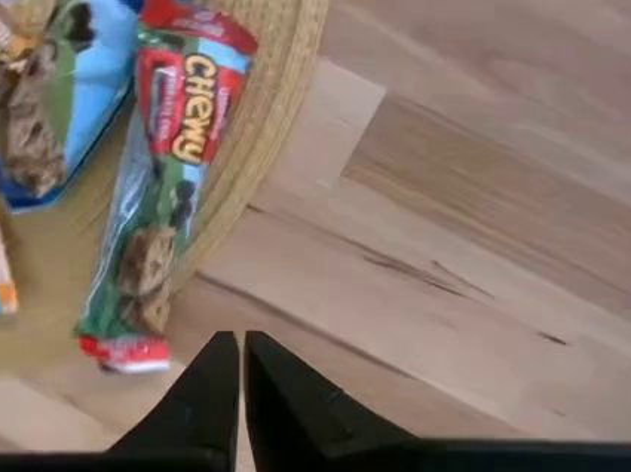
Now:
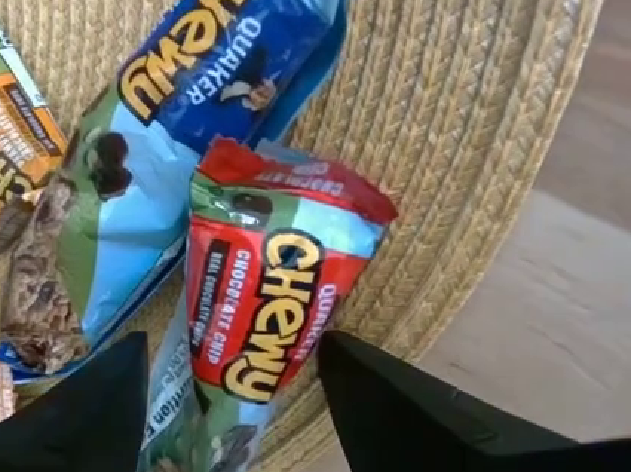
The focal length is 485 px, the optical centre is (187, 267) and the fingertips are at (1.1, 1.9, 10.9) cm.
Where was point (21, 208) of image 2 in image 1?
[7, 76]
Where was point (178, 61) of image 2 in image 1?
out of view
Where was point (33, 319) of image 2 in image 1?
[28, 153]
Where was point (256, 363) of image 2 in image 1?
[189, 137]
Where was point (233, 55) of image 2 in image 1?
out of view
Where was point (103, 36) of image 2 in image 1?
out of view
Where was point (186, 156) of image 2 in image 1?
[130, 15]
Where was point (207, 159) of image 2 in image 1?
[144, 10]
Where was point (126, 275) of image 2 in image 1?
[93, 110]
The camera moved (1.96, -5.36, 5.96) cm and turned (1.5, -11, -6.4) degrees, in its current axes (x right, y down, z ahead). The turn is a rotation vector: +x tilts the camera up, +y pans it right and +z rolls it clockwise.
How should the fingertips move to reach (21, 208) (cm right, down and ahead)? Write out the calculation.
In image 1: (7, 76)
Lens distortion: small
With the camera's turn undone = (7, 76) rotated by (-1.5, 11, 6.4) degrees = (128, 86)
Shift in y = 86 - 208 = -122 px
Pixels from centre = 86 - 267 = -181 px
Depth = (focal length * move down - pixels from centre * move ahead) / shift = (485 * (-5.36) - (-181) * 5.96) / (-122) = (-2599.6 - (-1078.76)) / (-122) = -1520.84 / (-122) = 12.5 cm
Right of the camera = (x - centre x) * depth / focal length = (21 - 187) * 12.5 / 485 = -4.3 cm
Down from the camera = (y - centre y) * depth / focal length = (208 - 267) * 12.5 / 485 = -1.5 cm
From the fingertips = (right, down, depth) - fingertips = (-4.3, -1.5, 12.5) - (1.1, 1.9, 10.9) = (-5.4, -3.4, 1.6) cm
Between the fingers? no
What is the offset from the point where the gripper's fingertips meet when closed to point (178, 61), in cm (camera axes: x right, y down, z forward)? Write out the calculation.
In image 1: out of view, so can't triangulate
Estimated depth ≈ 9.3 cm
Right of the camera = (x - centre x) * depth / focal length = (178 - 187) * 9.3 / 485 = -0.2 cm
Down from the camera = (y - centre y) * depth / focal length = (61 - 267) * 9.3 / 485 = -4.0 cm
From the fingertips = (right, down, depth) - fingertips = (-0.2, -4.0, 9.3) - (1.1, 1.9, 10.9) = (-1.3, -5.9, -1.6) cm
Between the fingers? no
